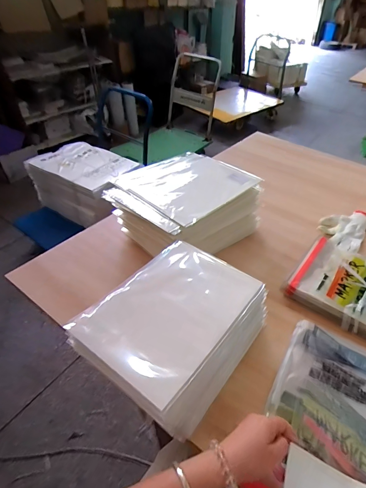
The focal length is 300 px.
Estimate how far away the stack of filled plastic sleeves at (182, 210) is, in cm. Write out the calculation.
Opposite edges: (103, 197), (260, 192)
Real span ≈ 43.7 cm
Apparent span = √((260 − 103)² + (197 − 192)²) = 157 px
Distance = focal length × real span / apparent span = 300 × 43.7 / 157 = 83.5 cm
